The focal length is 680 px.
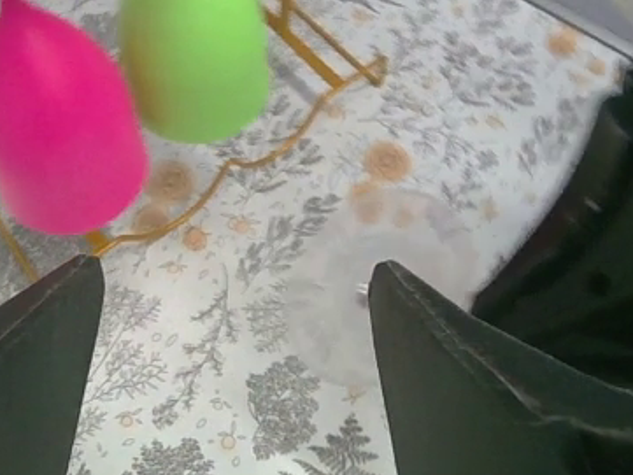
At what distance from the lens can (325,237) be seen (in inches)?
21.65

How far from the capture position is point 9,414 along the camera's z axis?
0.303 feet

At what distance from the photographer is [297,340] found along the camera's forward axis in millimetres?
512

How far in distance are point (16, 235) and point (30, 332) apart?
46.1 centimetres

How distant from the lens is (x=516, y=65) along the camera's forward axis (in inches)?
25.42

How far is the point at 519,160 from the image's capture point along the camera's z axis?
60.1cm

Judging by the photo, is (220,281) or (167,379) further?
(220,281)

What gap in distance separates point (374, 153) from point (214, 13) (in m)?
0.295

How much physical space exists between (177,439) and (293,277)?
0.478ft

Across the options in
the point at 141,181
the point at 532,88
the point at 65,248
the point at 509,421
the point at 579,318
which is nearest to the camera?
the point at 509,421

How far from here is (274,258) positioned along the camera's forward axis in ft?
1.760

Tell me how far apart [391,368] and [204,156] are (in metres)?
0.457

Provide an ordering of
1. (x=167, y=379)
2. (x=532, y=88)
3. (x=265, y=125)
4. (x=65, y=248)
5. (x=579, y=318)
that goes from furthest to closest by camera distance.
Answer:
(x=532, y=88) > (x=265, y=125) > (x=65, y=248) > (x=167, y=379) > (x=579, y=318)

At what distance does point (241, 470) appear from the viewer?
469mm

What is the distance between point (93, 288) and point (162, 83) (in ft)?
0.693

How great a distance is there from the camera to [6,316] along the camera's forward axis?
10.3cm

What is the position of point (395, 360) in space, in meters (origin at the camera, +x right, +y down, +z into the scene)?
(0.014, 0.023, 0.131)

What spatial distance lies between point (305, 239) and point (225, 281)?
0.240 feet

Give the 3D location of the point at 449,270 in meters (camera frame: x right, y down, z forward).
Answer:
(0.103, 0.025, 0.550)

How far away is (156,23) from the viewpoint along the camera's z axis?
1.010 feet

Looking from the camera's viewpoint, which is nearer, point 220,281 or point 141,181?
point 141,181

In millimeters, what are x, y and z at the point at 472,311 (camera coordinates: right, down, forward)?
(56, 26, 257)

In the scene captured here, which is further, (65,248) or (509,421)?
(65,248)
